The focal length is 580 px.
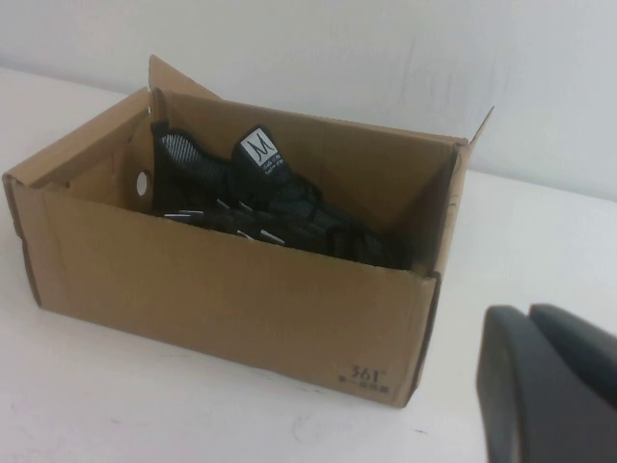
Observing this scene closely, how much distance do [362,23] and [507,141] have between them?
0.235 m

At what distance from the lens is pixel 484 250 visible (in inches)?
23.23

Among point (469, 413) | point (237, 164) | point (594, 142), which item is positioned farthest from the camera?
point (594, 142)

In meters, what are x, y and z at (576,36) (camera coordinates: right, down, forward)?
(0.306, -0.224, 0.648)

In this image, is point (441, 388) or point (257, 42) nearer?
point (441, 388)

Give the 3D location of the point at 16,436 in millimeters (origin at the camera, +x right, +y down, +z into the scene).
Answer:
(-182, 128, 376)

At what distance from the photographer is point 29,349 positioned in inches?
17.27

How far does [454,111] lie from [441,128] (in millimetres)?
29

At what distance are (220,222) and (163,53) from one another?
46.0 cm

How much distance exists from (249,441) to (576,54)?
0.557 meters

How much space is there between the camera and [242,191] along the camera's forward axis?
1.706 feet

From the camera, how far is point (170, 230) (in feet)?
1.317

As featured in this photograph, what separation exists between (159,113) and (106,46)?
35.7 cm

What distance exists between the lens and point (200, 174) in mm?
528

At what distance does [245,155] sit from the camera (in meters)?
0.511

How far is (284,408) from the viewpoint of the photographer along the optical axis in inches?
16.12

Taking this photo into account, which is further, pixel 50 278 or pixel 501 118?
pixel 501 118

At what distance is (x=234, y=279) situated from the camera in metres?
0.408

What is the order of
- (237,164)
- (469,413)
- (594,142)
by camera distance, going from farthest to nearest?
(594,142) > (237,164) > (469,413)

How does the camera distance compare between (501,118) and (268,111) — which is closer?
(268,111)

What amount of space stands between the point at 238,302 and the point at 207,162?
0.555ft

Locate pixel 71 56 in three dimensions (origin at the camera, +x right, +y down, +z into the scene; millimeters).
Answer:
(-349, -278, 895)

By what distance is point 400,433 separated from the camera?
399mm
